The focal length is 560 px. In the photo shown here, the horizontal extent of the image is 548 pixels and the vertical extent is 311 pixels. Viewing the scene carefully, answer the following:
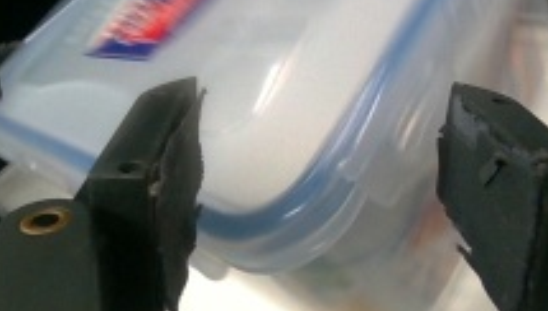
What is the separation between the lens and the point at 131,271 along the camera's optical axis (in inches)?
3.04

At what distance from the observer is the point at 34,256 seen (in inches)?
2.53

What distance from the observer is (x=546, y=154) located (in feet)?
0.255

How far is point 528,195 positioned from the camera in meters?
0.077

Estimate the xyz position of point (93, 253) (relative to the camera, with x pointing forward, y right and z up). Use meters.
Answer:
(0.065, -0.021, -0.011)

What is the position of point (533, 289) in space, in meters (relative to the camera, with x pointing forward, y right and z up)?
(0.079, 0.036, -0.018)

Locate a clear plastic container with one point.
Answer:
[302, 52]

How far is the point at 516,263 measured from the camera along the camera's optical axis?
0.081 meters

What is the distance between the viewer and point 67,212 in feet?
0.236

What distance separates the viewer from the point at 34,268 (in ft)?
0.205

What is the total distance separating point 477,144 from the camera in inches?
3.60
